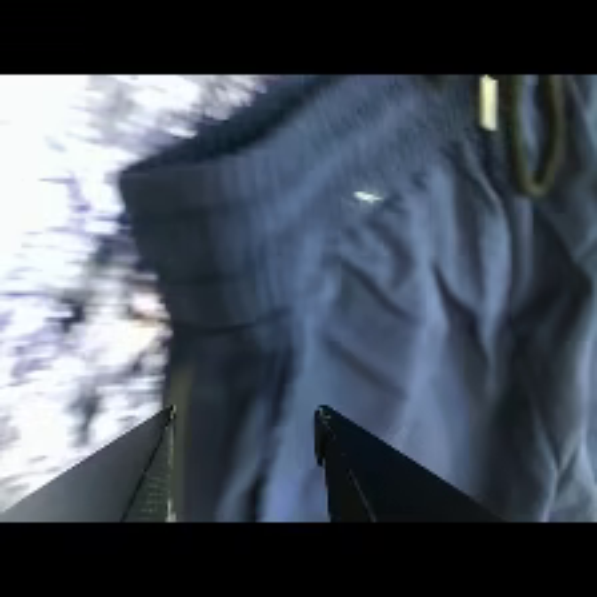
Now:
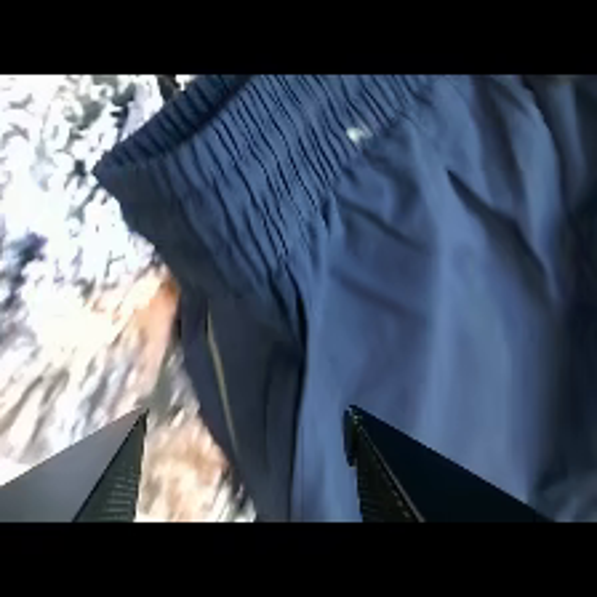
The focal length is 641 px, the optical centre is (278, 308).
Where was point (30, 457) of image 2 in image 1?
hidden
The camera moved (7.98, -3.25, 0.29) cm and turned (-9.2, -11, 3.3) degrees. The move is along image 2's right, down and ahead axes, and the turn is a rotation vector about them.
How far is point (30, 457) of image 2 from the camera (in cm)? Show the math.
Same point in image 1: hidden, so can't triangulate
Depth by eye: about 21.2 cm
